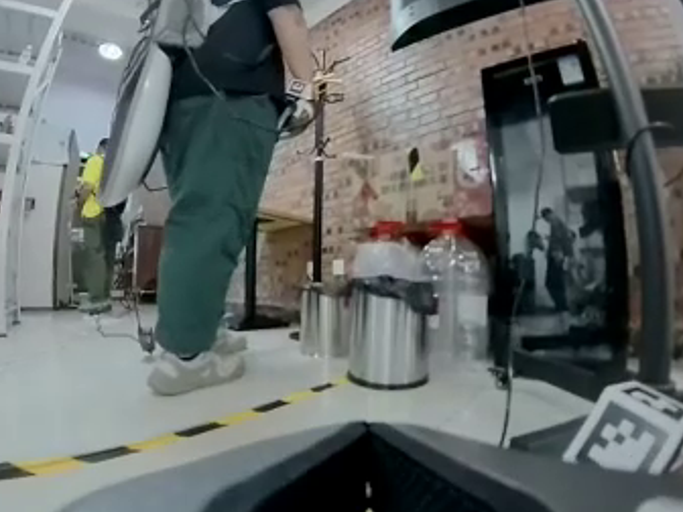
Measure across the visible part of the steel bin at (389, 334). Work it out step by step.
Physical size ~ 20.2 cm
Edges: (351, 331), (428, 333)
Size in pixels = sqrt((428 - 351)**2 + (333 - 331)**2) = 77 px
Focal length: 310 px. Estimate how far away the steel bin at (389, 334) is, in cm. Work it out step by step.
Depth = focal length * physical size / size in pixels = 310 * 20.2 / 77 = 81.3 cm
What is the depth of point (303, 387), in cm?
78.5
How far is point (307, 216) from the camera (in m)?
2.009
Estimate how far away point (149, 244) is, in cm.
345.0
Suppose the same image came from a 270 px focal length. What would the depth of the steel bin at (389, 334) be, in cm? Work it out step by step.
Depth = focal length * physical size / size in pixels = 270 * 20.2 / 77 = 70.8 cm
